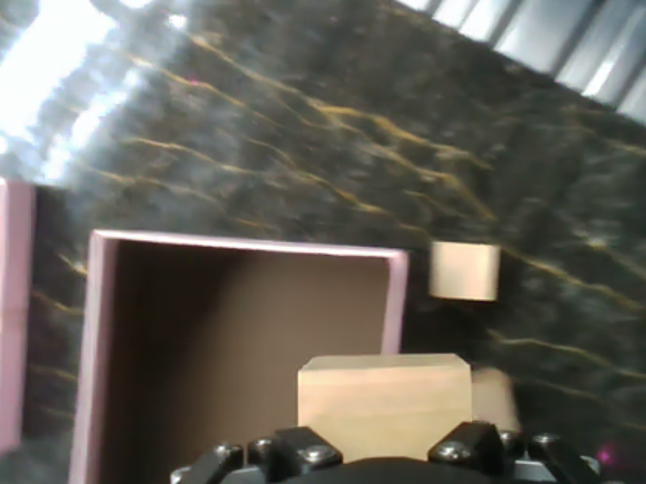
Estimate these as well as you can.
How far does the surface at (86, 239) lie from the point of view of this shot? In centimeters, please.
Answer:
42.3
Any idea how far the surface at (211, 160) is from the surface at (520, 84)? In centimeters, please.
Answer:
18.3
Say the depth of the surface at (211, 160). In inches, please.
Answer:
16.3
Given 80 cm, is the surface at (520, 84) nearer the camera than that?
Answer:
Yes.
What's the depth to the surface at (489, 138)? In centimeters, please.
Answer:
39.4
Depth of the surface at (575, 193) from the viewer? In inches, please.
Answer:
15.3
